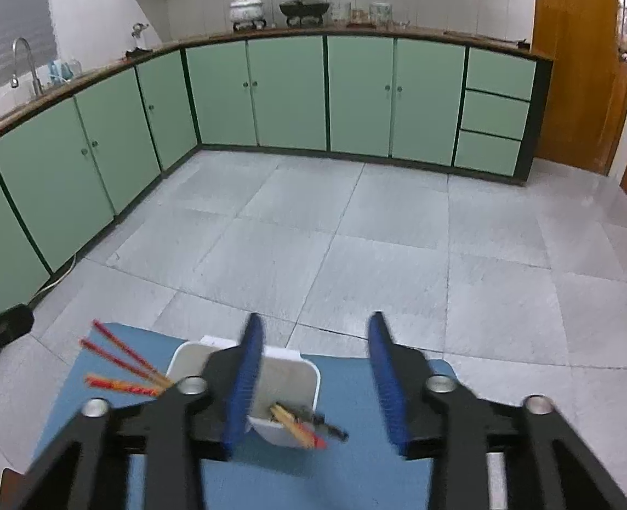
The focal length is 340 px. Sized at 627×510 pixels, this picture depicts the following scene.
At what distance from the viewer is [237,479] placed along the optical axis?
1.087 feet

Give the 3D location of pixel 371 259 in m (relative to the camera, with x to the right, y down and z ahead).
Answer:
(0.234, 0.020, 1.344)

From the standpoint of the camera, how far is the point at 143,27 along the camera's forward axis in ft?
5.834

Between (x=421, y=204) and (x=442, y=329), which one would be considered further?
(x=421, y=204)

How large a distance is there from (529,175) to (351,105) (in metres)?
1.230

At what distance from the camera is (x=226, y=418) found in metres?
0.072

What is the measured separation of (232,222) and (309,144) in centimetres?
75.6

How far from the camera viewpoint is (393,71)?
1521mm

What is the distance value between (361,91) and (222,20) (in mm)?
1354

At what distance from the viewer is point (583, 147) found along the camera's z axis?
180.1 centimetres

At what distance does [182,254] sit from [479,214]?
1.425 meters

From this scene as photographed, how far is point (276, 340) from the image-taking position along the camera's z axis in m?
1.084

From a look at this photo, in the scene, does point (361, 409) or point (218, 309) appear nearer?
point (361, 409)

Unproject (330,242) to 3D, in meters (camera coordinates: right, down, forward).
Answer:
(0.073, -0.054, 1.433)

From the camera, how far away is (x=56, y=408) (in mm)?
376

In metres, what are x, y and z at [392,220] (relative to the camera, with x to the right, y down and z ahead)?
(0.367, -0.157, 1.529)

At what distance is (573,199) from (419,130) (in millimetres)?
1090

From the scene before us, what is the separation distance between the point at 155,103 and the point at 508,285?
80.67 inches

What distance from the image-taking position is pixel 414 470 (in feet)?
1.083

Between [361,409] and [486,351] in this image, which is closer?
[361,409]

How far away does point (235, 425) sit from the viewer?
0.242ft

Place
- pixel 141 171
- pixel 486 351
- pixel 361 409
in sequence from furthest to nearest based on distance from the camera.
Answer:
1. pixel 141 171
2. pixel 486 351
3. pixel 361 409

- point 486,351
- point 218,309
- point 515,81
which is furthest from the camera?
point 515,81
